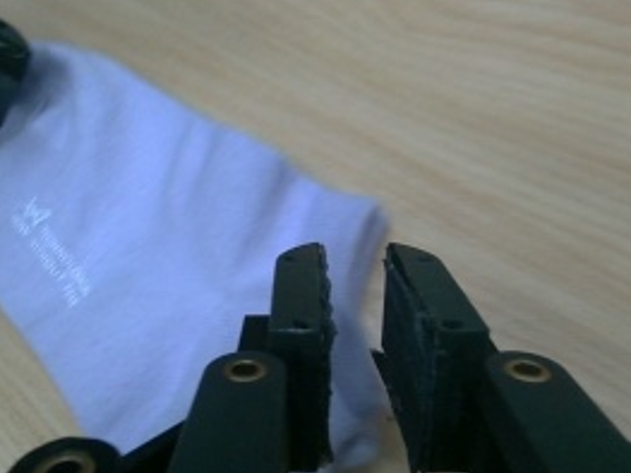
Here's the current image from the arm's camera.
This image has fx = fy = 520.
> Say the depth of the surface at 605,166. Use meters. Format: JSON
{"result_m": 0.147}
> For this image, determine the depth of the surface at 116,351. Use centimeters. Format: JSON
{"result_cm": 12.7}
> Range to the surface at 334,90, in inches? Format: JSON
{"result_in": 7.0}
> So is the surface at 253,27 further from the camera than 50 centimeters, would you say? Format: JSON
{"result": false}
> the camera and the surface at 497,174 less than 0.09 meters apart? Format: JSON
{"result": false}
